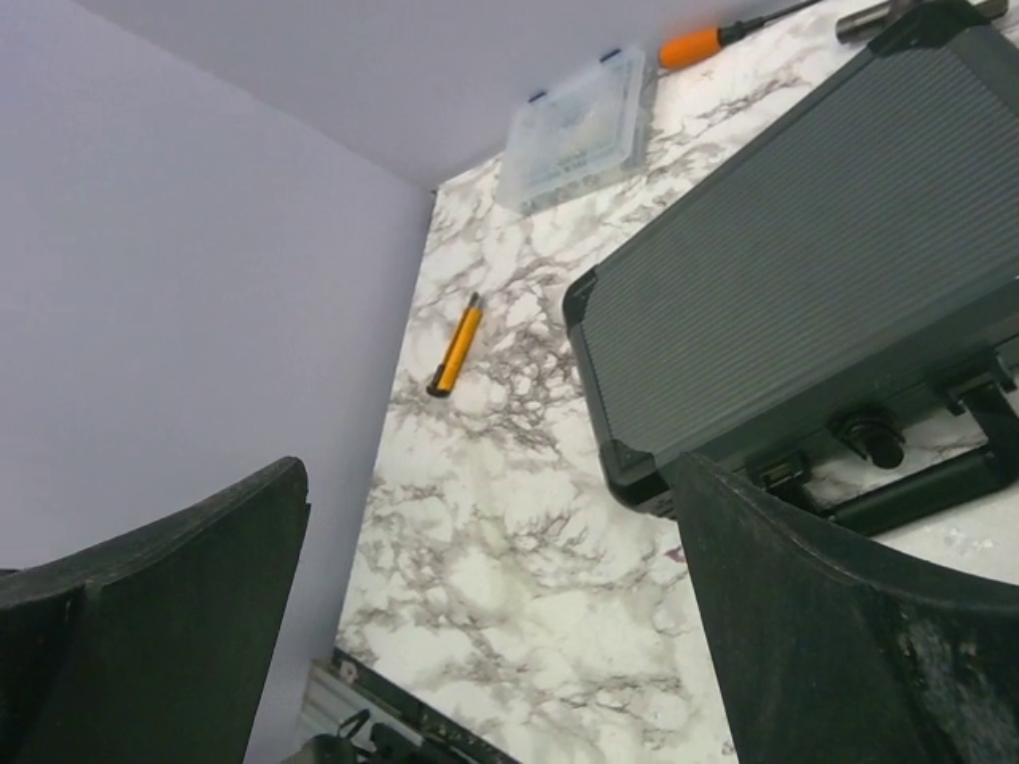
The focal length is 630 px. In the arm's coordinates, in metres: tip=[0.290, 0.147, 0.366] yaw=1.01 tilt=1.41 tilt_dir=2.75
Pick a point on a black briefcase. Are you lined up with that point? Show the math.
Black briefcase: pixel (822, 295)
Spot straight below the gripper: (943, 601)
Gap right in the picture ~ 0.011 m (measured parallel to the ground, though from here the point appears left of the landing spot)
Gap up in the picture ~ 0.163 m
Picture right, in the arm's axes = (cos(yaw), sin(yaw)) = (cos(1.01), sin(1.01)) = (0.532, 0.847)
Picture up, in the arm's axes = (-sin(yaw), cos(yaw)) = (-0.847, 0.532)
Move = gap right * picture right + gap up * picture up = 0.011 * (0.532, 0.847) + 0.163 * (-0.847, 0.532) = (-0.132, 0.096) m
Target = tip + move = (0.290, 0.147) + (-0.132, 0.096) = (0.158, 0.243) m
Length of the move = sqrt((-0.132)**2 + 0.096**2) = 0.163 m
Lined up (within 0.02 m)? 0.163 >= 0.02, so no
